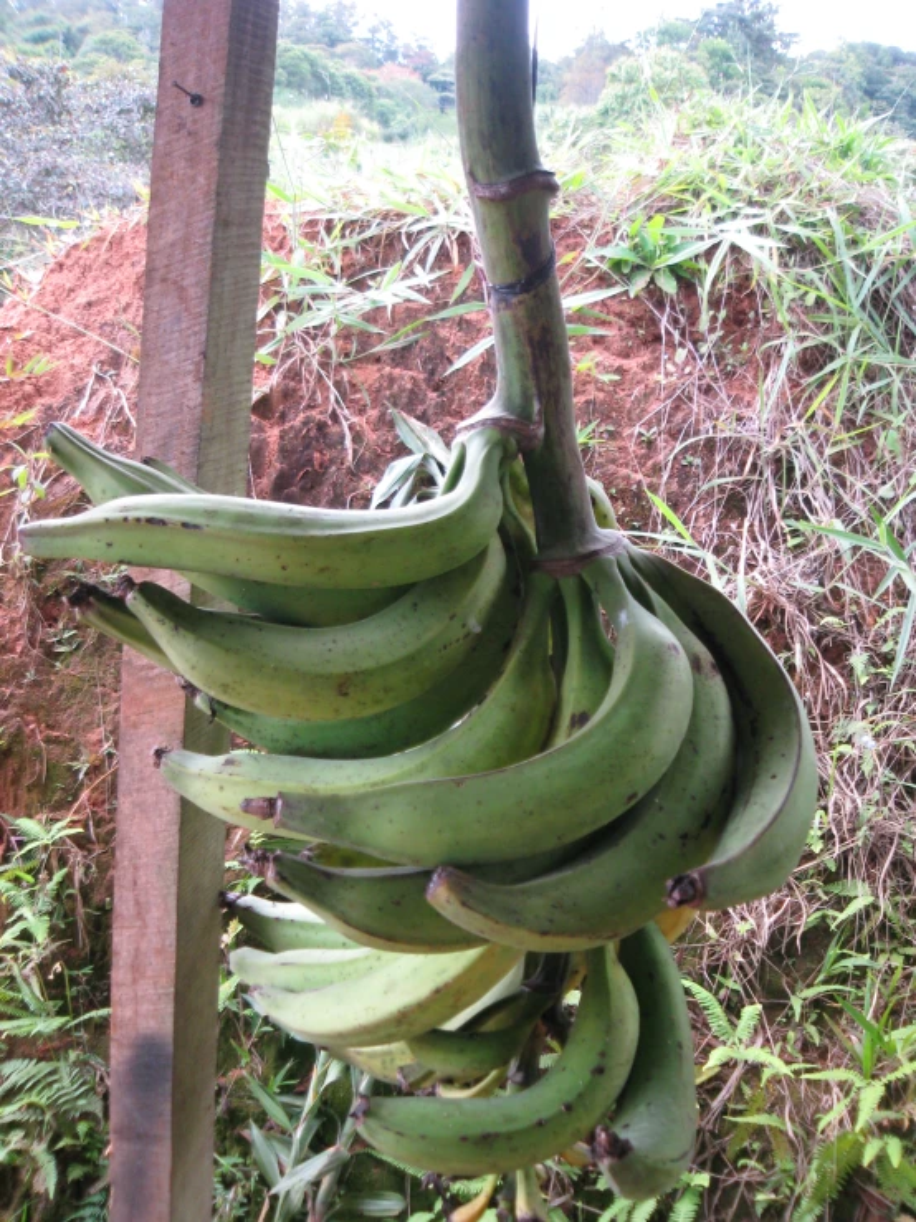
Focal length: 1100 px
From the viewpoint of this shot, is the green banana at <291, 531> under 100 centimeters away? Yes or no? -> Yes.
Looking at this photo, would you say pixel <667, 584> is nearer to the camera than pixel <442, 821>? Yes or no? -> No.
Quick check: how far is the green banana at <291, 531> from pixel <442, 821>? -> 16.5 centimeters.
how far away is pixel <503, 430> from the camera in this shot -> 64.8 centimeters.
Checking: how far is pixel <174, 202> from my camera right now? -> 78.0 centimeters.
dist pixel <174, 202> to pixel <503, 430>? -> 32.0 centimeters.
